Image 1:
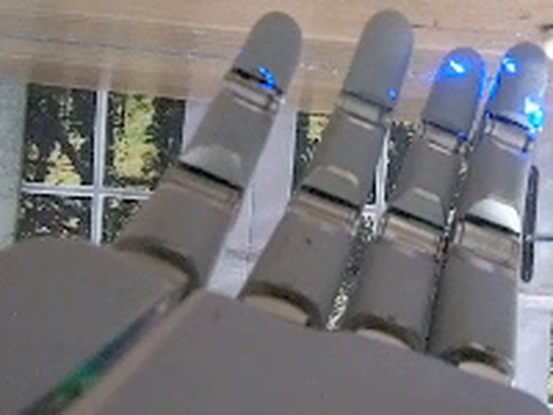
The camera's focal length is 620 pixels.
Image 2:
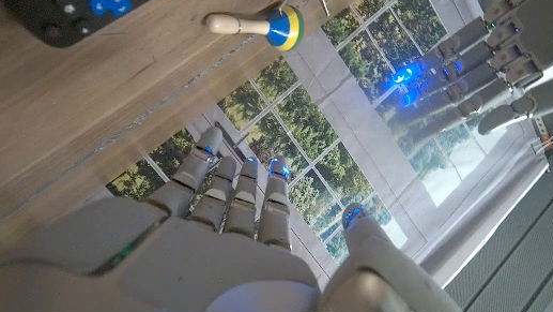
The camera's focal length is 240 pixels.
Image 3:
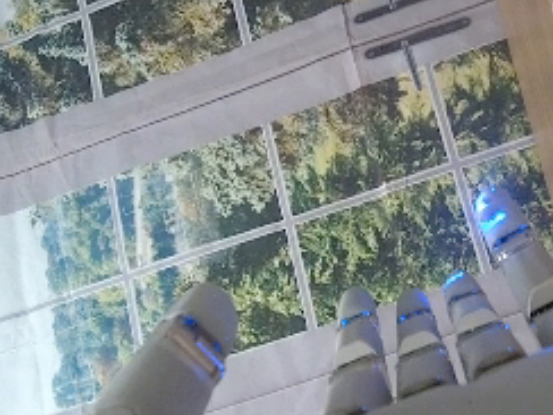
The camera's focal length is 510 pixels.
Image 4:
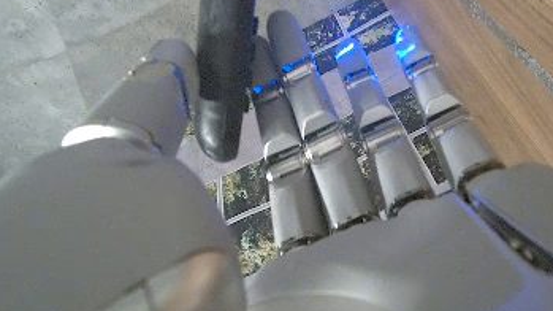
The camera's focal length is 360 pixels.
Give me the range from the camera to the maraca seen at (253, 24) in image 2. 12.1in
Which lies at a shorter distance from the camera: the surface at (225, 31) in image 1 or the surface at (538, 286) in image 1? the surface at (225, 31) in image 1
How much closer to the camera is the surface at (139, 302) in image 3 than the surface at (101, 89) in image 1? 10.9in
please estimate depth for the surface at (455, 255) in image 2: 30.3in
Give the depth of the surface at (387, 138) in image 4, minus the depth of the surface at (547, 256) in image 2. -39.6in
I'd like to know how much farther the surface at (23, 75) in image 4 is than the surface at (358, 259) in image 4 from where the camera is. 38.0in
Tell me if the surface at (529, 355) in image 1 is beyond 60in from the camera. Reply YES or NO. NO
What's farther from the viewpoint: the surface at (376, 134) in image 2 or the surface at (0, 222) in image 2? the surface at (376, 134) in image 2
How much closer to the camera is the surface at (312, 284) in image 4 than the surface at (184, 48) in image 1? 18.4in
